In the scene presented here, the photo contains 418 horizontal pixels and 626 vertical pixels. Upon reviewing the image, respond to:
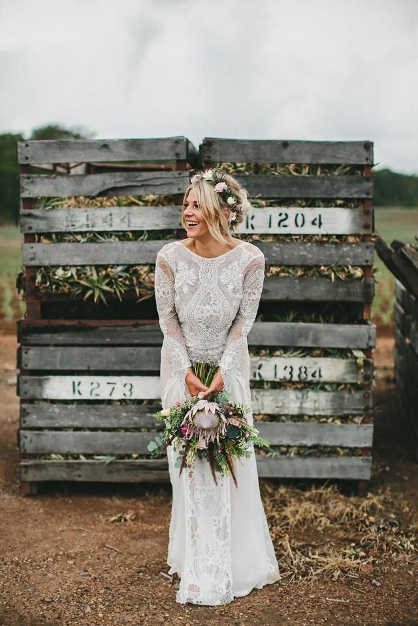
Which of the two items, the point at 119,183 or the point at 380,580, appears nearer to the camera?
the point at 380,580

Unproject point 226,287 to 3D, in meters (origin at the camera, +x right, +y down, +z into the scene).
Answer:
(0.10, -0.15, 3.50)

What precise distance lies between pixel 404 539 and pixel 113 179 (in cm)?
355

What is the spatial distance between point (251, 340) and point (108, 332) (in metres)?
1.19

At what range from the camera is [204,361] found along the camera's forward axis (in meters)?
3.65

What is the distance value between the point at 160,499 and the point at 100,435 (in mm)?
785

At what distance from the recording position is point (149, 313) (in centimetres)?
567

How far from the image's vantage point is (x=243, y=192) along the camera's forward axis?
3.58m

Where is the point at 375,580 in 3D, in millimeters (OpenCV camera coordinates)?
(1104, 1776, 3998)

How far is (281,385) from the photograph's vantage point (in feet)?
16.6

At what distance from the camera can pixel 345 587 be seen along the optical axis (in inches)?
154

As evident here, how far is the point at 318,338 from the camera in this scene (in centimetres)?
497

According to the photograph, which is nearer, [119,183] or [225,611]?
[225,611]

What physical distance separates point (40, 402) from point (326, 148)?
3189 millimetres

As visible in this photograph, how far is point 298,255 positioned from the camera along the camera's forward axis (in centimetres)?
487

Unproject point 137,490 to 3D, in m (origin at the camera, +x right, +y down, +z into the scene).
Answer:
(-0.64, 1.59, 5.41)

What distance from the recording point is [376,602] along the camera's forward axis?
3738 millimetres

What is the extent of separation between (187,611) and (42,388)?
2.28 m

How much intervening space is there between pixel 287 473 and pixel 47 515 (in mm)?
2026

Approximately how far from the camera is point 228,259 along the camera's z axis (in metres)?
3.52
